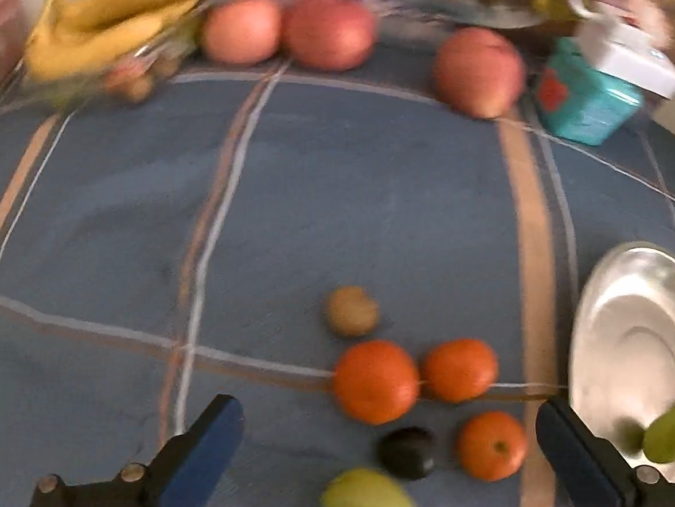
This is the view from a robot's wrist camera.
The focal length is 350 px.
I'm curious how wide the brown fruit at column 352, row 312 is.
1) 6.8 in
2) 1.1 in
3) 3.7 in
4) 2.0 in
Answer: 2
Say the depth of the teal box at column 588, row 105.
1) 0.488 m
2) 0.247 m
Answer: 2
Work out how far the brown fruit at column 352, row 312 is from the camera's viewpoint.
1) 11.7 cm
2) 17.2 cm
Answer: 2
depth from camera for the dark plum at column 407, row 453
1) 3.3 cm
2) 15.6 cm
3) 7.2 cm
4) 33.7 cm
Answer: 2
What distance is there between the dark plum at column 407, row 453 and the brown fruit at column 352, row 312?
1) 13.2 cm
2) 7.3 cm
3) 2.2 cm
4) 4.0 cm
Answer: 2
